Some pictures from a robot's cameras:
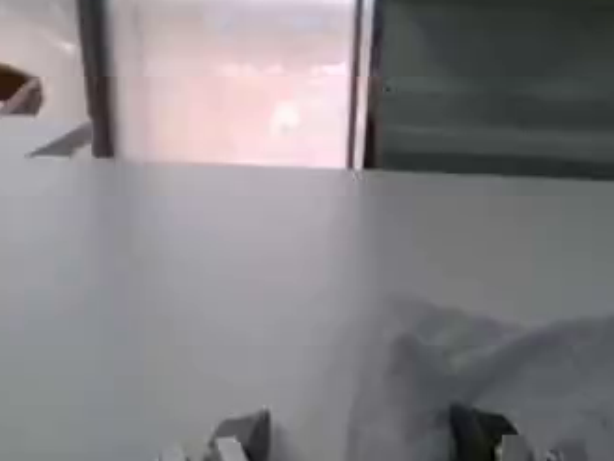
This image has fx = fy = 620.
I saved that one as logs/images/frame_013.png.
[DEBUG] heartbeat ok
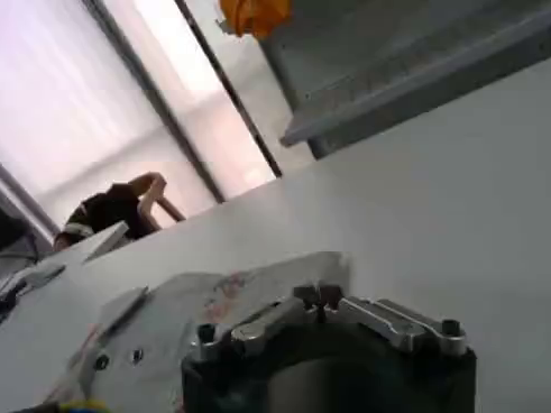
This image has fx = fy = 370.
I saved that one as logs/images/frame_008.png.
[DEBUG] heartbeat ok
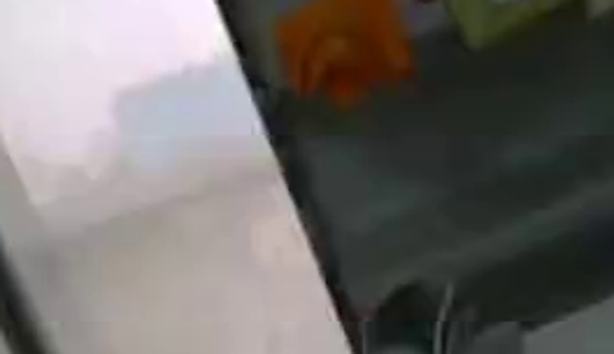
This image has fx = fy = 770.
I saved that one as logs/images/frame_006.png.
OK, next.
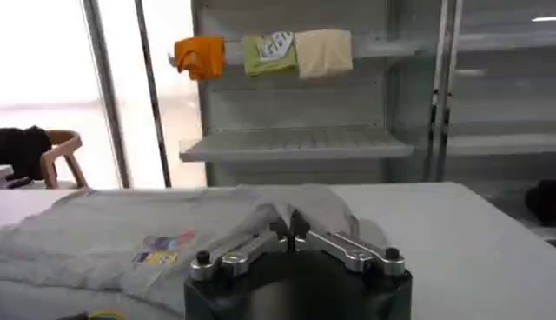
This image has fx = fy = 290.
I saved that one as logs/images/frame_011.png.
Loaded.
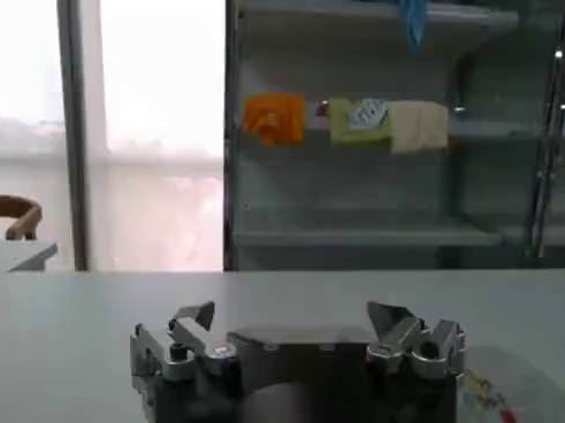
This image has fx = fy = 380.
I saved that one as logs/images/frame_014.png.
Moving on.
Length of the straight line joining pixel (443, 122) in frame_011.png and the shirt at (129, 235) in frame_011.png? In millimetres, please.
About 945 mm.
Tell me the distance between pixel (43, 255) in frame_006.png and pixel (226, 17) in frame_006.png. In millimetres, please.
They're about 683 mm apart.
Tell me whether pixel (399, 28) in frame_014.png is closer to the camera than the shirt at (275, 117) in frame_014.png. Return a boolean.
false
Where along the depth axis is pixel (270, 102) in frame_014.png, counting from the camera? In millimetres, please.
I'd estimate 1134 mm.
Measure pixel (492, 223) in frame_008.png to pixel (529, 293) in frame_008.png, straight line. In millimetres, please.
Best guess: 77 mm.
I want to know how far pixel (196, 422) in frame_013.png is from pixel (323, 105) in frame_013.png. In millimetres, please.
I'd say 1496 mm.
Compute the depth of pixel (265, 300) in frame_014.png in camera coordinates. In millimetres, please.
Approximately 549 mm.
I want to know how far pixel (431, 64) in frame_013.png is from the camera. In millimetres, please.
It's 1435 mm away.
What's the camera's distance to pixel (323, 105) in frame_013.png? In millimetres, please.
Depth: 1670 mm.
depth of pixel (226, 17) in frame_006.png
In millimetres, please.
Close to 1532 mm.
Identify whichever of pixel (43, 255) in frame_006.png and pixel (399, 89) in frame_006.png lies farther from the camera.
Pixel (43, 255) in frame_006.png is deeper.
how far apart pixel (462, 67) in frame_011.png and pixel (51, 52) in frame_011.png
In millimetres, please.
The distance is about 2308 mm.
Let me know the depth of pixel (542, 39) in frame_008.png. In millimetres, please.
1138 mm from the camera.
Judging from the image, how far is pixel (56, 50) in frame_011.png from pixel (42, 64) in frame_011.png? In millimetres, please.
Close to 143 mm.
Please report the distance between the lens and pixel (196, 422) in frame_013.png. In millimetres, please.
232 mm.
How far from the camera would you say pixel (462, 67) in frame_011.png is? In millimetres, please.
1314 mm.
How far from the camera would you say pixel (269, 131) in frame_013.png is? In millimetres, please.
It's roughly 1714 mm from the lens.
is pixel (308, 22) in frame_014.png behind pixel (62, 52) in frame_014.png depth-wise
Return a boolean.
false
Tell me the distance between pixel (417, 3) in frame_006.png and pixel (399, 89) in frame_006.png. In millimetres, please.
My estimate is 355 mm.
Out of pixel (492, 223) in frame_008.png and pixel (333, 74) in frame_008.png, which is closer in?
I'd say pixel (492, 223) in frame_008.png.
